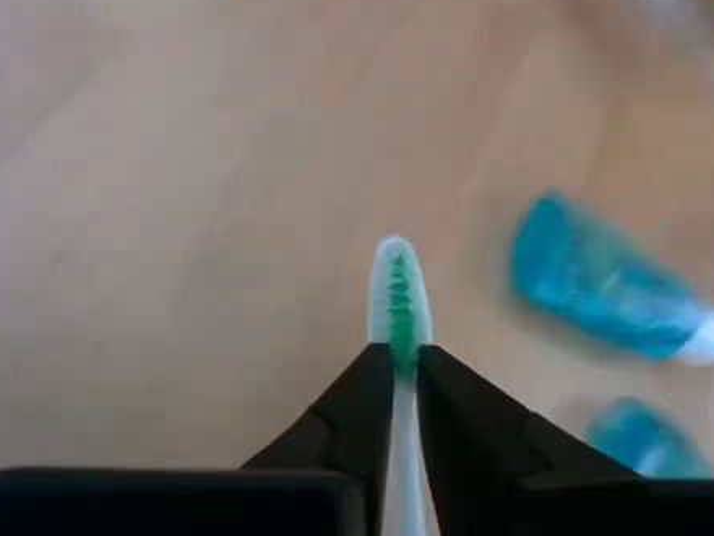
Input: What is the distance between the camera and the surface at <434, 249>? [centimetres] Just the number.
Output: 15.5
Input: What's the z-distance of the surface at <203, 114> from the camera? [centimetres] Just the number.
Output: 12.8
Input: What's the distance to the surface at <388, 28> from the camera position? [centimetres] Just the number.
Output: 17.0
